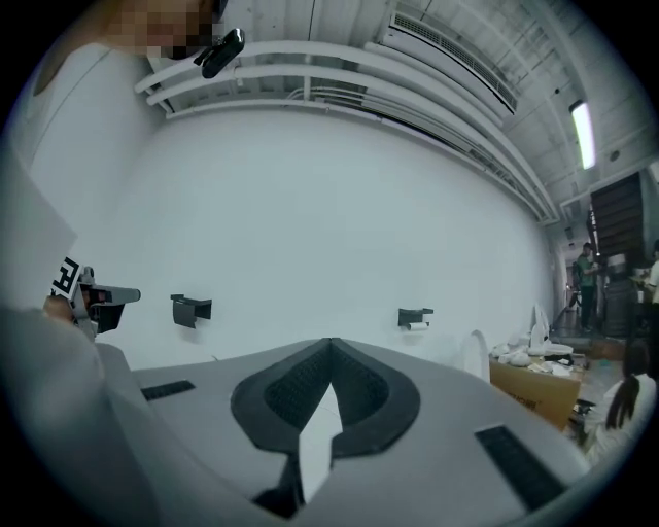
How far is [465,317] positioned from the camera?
88.0 centimetres

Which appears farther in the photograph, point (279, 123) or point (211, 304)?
point (279, 123)

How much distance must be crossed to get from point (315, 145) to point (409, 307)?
118.3cm

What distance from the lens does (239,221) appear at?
731 millimetres

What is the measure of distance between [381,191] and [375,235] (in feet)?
1.022

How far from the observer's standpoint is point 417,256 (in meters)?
0.879

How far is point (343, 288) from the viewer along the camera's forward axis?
76.7cm

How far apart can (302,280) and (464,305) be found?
1142 mm

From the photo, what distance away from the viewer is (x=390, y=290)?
2.656 feet

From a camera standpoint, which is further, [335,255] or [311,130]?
[311,130]

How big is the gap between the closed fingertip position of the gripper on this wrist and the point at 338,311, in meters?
0.667

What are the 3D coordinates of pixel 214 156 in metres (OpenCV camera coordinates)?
(-0.770, -0.691, 0.766)

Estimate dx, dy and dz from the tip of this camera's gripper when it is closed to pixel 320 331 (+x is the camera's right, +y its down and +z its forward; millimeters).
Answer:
(-43, 290, 604)

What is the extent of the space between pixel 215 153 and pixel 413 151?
152.1 cm

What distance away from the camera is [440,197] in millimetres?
1022

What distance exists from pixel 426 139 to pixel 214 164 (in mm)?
1698

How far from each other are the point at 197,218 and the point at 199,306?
0.475 m

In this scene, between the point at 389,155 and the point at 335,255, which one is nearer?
the point at 335,255

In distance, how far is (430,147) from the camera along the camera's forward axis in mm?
1144

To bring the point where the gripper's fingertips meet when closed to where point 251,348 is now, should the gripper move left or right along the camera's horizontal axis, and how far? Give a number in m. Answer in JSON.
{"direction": "left", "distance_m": 0.373}

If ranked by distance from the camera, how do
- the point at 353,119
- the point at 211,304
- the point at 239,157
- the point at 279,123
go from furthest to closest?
the point at 353,119
the point at 279,123
the point at 239,157
the point at 211,304

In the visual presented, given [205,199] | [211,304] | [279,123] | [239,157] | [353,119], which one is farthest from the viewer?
[353,119]

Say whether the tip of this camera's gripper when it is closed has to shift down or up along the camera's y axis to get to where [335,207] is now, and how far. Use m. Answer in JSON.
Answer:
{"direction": "up", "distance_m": 0.354}

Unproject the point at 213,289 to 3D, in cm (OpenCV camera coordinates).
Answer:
(-58.0, 14.1, 65.2)

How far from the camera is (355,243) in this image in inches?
32.31

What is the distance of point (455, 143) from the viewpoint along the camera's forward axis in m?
1.100

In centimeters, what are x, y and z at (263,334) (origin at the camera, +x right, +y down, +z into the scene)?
(-32.3, 34.6, 66.2)
